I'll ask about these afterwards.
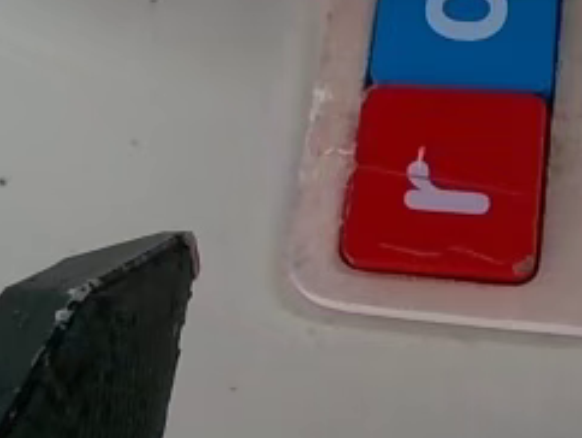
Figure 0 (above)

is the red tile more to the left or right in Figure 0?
right
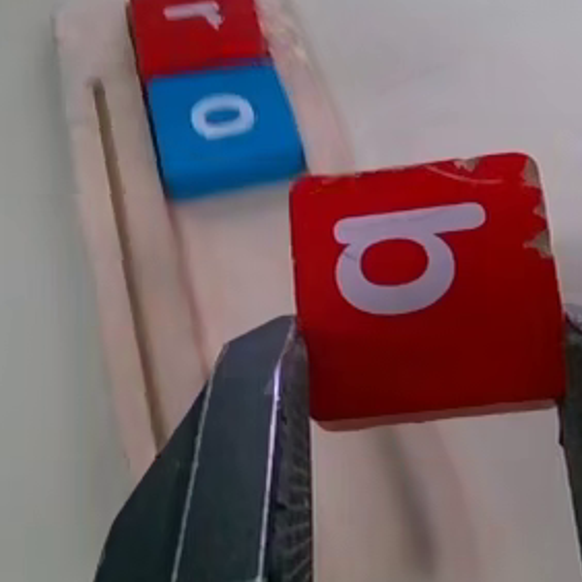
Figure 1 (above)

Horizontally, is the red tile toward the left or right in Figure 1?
right
